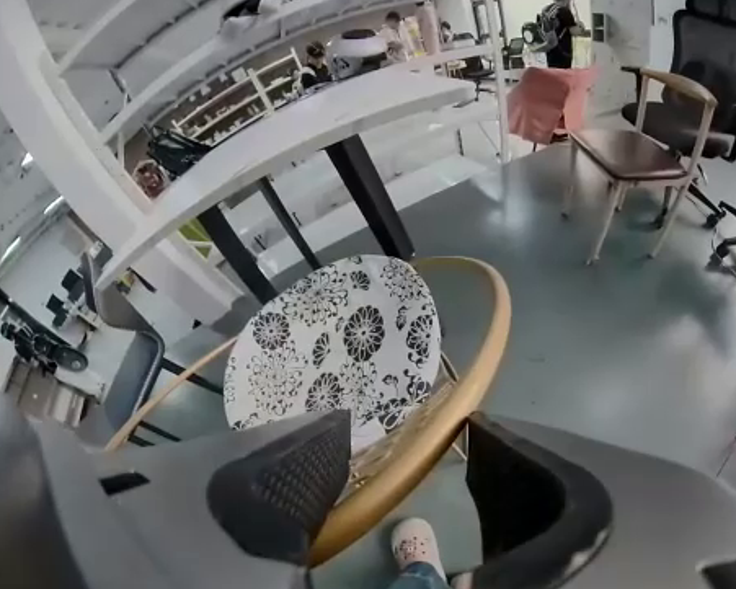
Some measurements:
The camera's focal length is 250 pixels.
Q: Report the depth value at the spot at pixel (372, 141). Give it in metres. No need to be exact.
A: Approximately 1.32 m
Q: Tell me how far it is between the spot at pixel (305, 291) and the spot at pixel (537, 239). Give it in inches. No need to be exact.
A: Approximately 37 in
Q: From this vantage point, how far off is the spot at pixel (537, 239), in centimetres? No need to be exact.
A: Approximately 89 cm
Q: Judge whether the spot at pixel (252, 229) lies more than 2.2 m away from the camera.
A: No
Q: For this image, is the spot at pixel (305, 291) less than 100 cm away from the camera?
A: Yes
